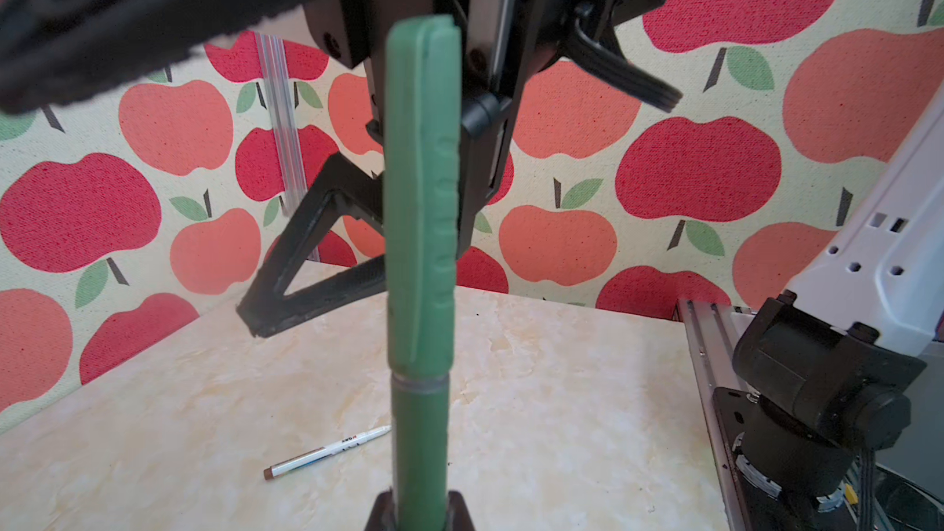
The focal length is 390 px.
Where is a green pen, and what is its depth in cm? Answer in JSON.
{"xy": [415, 47], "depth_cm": 5.8}
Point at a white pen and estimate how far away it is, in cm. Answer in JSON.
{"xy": [380, 431], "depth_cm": 40.6}
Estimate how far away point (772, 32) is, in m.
0.45
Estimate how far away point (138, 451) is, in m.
0.41
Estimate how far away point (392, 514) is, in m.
0.08
